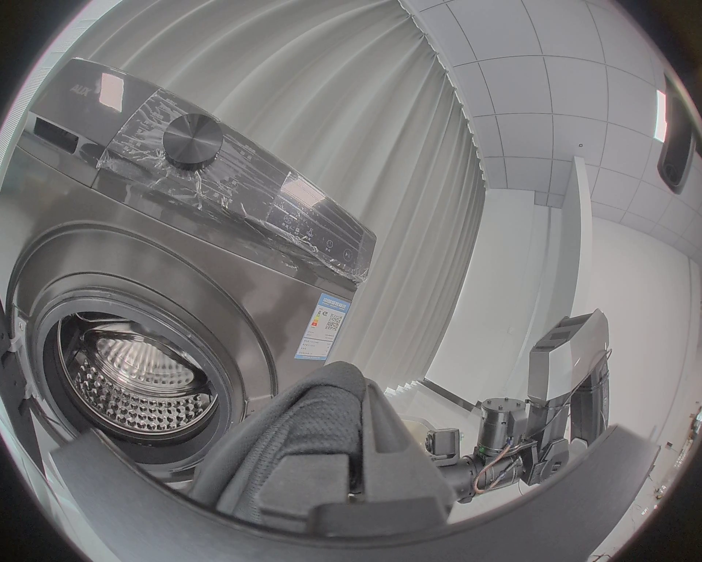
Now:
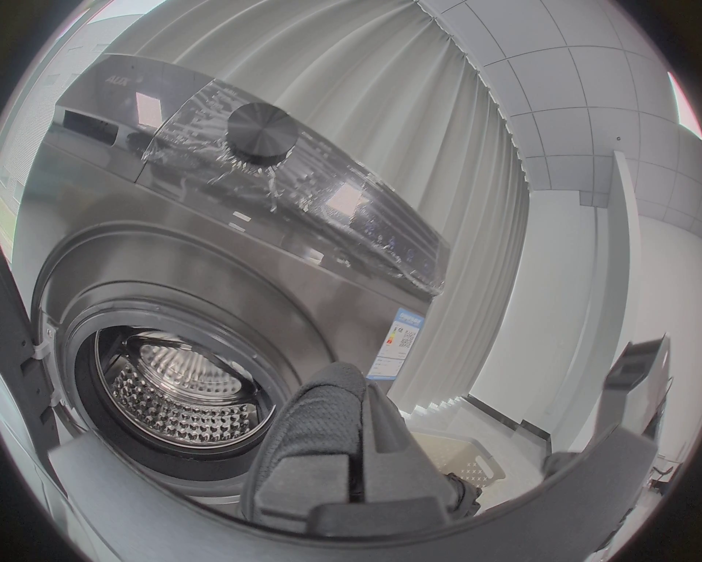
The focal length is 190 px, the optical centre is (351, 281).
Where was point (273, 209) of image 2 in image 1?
[200, 207]
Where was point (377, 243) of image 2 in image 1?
[294, 235]
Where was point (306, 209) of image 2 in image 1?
[227, 206]
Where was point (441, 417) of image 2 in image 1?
[399, 401]
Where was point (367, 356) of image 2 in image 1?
[293, 338]
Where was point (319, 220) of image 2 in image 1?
[237, 216]
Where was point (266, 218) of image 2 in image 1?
[196, 215]
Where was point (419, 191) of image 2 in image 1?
[369, 184]
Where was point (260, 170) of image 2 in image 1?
[189, 175]
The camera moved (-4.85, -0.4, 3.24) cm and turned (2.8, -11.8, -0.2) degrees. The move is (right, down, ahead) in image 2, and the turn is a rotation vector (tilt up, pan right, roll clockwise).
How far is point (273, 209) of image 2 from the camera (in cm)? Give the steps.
In image 1: (200, 207)
Lens distortion: too large to triangulate
Estimated depth ≈ 14.5 cm
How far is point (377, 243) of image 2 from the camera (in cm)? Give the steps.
In image 1: (294, 235)
Lens distortion: small
Without the rotation = (294, 235) rotated by (-2.8, 11.8, 0.2) degrees = (335, 246)
Shift in x = 335 − 377 = -42 px
Pixels from centre = 335 − 351 = -16 px
Depth = (focal length × move right − pixels from centre × move ahead) ÷ shift = (190 × (-4.85) − (-16) × 3.24) ÷ (-42) = (-921.5 − (-51.84)) ÷ (-42) = -869.66 ÷ (-42) = 20.7 cm
